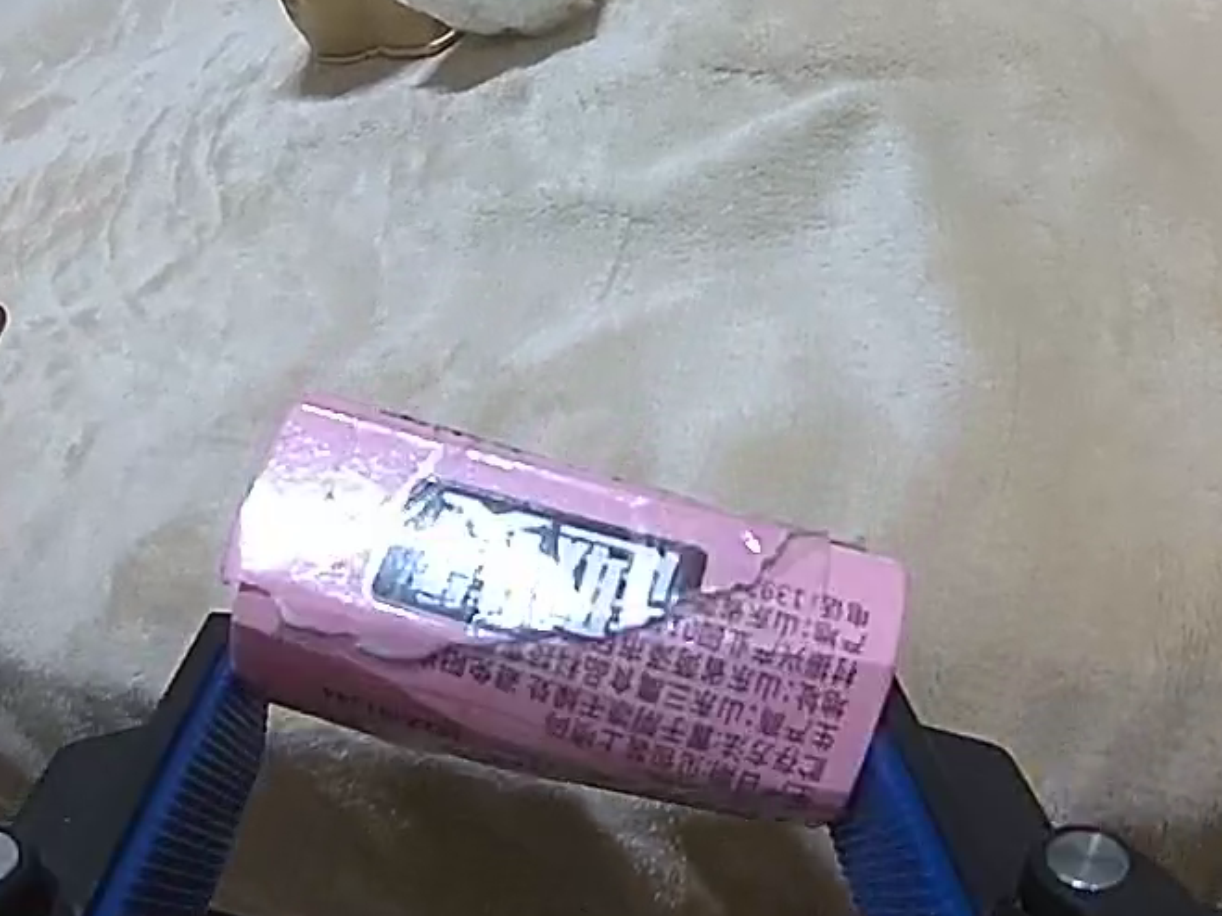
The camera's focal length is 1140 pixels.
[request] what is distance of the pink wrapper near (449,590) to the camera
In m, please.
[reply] about 0.10 m
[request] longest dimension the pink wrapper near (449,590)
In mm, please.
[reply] about 62 mm
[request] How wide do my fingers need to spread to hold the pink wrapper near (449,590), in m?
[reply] about 0.03 m
